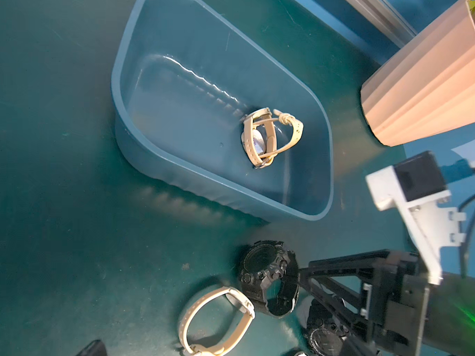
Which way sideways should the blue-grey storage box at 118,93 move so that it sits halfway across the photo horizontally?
right
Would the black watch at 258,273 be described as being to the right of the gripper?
yes
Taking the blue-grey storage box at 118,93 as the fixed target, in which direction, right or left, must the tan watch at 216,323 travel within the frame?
left
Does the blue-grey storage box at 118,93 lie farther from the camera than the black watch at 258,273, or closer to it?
closer
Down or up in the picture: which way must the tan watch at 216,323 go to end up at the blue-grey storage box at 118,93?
up
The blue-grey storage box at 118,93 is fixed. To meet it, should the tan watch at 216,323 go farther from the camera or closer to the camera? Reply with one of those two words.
closer
